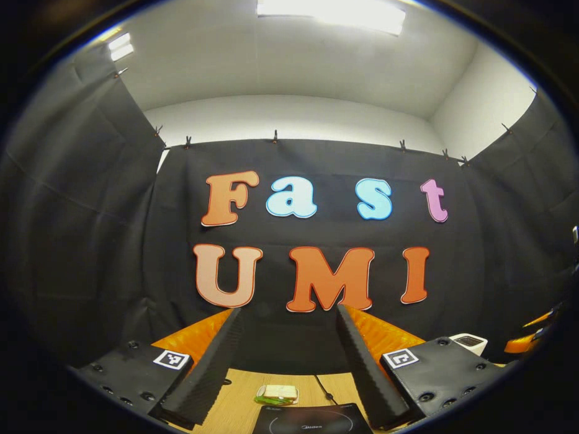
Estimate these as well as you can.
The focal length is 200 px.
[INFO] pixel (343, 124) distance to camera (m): 2.365
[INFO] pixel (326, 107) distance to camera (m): 2.466
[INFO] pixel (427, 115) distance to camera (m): 2.313
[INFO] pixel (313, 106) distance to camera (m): 2.479
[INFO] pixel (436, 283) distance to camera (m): 0.688
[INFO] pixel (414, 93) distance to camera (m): 1.921
